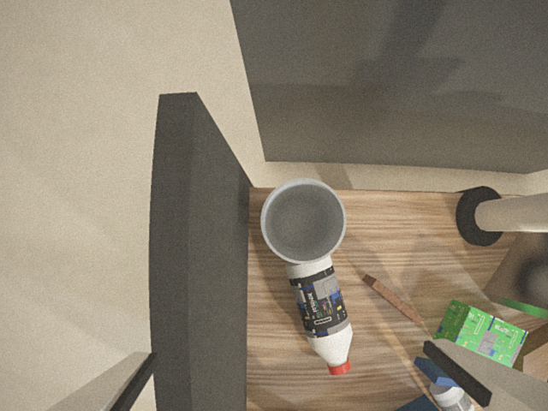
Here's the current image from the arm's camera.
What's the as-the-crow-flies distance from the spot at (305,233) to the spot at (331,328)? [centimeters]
13.0 centimetres.
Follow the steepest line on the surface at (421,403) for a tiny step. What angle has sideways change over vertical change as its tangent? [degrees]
0°.
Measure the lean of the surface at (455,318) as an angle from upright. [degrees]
0°.
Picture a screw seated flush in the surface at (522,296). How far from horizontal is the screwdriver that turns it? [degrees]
0°.
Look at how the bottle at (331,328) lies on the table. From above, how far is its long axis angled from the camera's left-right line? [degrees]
72°.
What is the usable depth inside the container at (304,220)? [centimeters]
12.7 centimetres.
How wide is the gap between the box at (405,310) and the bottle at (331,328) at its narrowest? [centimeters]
3.6 centimetres.
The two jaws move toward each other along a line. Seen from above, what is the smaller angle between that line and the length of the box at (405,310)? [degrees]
41°.
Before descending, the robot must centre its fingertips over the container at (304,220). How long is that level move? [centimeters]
5.4 centimetres.
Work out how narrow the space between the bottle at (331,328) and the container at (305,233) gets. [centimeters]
0.8 centimetres.
